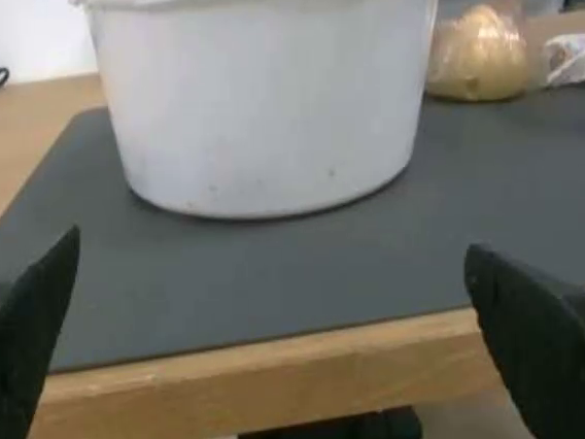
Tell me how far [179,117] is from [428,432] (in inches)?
47.74

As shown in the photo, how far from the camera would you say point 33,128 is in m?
0.474

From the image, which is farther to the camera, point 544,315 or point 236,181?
point 236,181

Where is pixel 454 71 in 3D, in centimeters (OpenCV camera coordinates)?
(12.8, -8.9, 42.9)

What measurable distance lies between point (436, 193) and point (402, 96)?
44 mm

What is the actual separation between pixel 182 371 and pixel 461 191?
0.586ft

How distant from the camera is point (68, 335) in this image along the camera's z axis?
187mm

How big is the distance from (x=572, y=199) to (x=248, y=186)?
0.534 ft

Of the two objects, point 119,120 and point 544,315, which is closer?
point 544,315

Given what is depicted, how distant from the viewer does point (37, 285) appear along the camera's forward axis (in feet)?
0.325

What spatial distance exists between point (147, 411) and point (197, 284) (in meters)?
0.053

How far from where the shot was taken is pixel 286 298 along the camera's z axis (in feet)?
0.670

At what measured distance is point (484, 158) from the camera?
32.6 centimetres

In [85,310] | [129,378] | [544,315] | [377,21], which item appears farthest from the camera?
[377,21]

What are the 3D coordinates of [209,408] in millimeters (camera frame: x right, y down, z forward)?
(-30, 51, 176)

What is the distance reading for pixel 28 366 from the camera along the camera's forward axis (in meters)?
0.094

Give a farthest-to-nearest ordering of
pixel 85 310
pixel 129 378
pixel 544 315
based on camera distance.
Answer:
pixel 85 310 → pixel 129 378 → pixel 544 315

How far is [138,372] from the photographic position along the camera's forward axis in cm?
17.2

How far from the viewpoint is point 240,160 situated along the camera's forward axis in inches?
9.58

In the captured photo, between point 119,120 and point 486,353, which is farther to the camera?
point 119,120

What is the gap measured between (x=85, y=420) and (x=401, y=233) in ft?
0.507

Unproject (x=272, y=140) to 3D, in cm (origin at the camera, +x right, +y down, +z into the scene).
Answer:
(-1.0, -2.8, 24.1)

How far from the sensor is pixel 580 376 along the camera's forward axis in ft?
0.299
